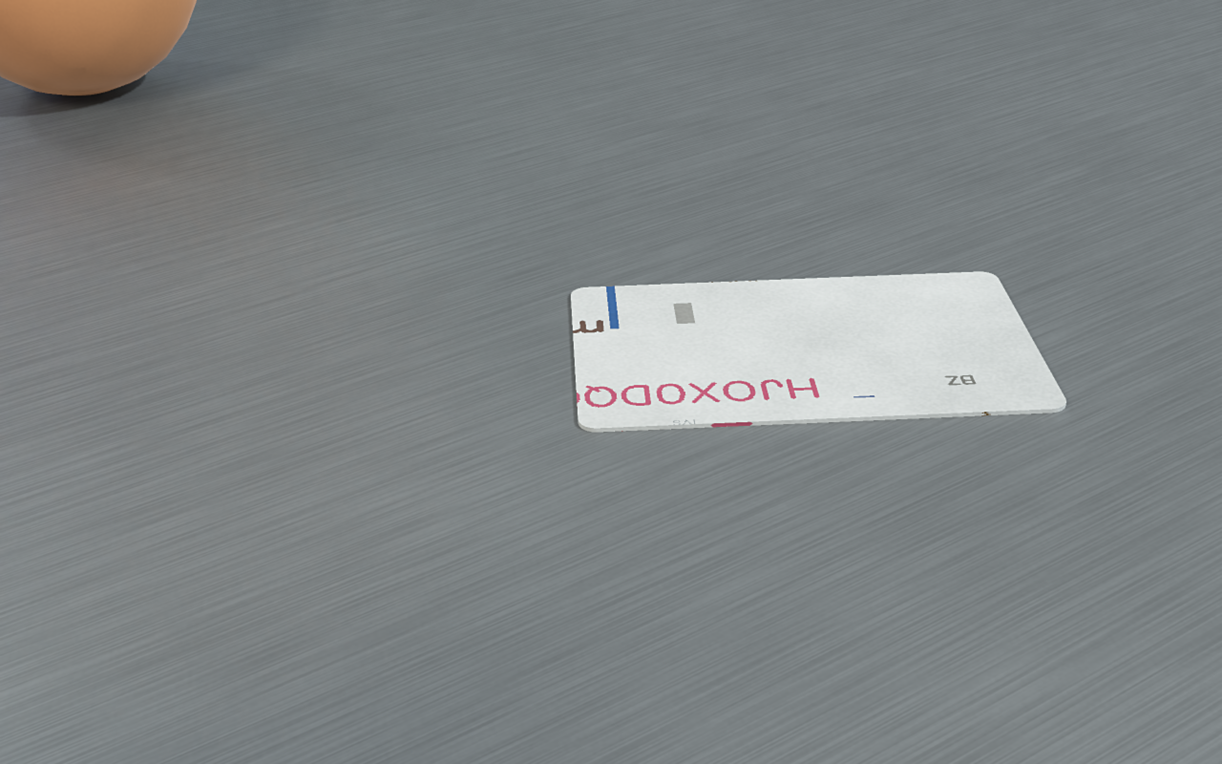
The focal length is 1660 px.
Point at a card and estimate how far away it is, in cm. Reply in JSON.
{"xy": [804, 352], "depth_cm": 30.8}
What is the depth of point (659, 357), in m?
0.307
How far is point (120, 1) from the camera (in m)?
0.404
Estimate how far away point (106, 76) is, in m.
0.419
